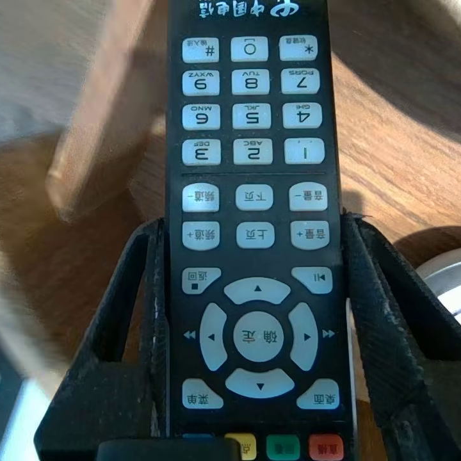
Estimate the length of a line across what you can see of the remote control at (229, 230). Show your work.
Physical size ≈ 3.7 cm
Endpoints: (166, 230), (339, 230)
Size in the image = 339 - 166 = 173 px
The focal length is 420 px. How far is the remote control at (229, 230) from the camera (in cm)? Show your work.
Depth = focal length · physical size / size in the image = 420 · 3.7 / 173 = 9.0 cm
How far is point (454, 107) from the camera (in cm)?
17.3
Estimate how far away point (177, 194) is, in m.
0.092
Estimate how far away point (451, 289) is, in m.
0.151
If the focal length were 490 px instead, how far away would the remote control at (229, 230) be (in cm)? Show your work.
Depth = focal length · physical size / size in the image = 490 · 3.7 / 173 = 10.5 cm
